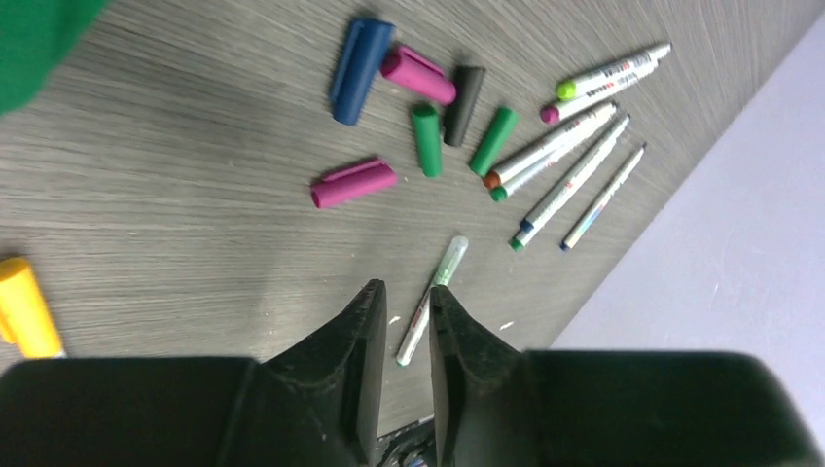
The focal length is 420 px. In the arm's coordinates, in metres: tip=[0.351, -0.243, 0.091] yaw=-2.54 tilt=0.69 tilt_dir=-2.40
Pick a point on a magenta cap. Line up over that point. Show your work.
Magenta cap: pixel (408, 68)
Where the gripper would land: (304, 187)
Offset right in the picture ≈ 0.049 m
Offset up in the picture ≈ 0.045 m
Picture right, in the arm's axes = (cos(yaw), sin(yaw)) = (cos(-2.54), sin(-2.54)) = (-0.824, -0.566)
Picture up, in the arm's axes = (-sin(yaw), cos(yaw)) = (0.566, -0.824)
Move = offset right * picture right + offset up * picture up = 0.049 * (-0.824, -0.566) + 0.045 * (0.566, -0.824) = (-0.015, -0.065) m
Goal = tip + move = (0.351, -0.243) + (-0.015, -0.065) = (0.336, -0.308) m
Distance to move = sqrt((-0.015)^2 + (-0.065)^2) = 0.067 m
Lined up before the move (within 0.02 m)? 0.067 >= 0.02, so no
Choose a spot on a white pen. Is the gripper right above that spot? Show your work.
White pen: pixel (586, 165)
Where the gripper would land: (304, 187)
Offset right in the picture ≈ 0.242 m
Offset up in the picture ≈ -0.090 m, after correcting for the viewing angle (in raw pixels, the point is above the landing spot)
Picture right, in the arm's axes = (cos(yaw), sin(yaw)) = (cos(-2.54), sin(-2.54)) = (-0.824, -0.566)
Picture up, in the arm's axes = (-sin(yaw), cos(yaw)) = (0.566, -0.824)
Move = offset right * picture right + offset up * picture up = 0.242 * (-0.824, -0.566) + (-0.090) * (0.566, -0.824) = (-0.250, -0.063) m
Goal = tip + move = (0.351, -0.243) + (-0.250, -0.063) = (0.101, -0.306) m
Distance to move = sqrt((-0.250)^2 + (-0.063)^2) = 0.258 m
Lined up (within 0.02 m)? 0.258 >= 0.02, so no
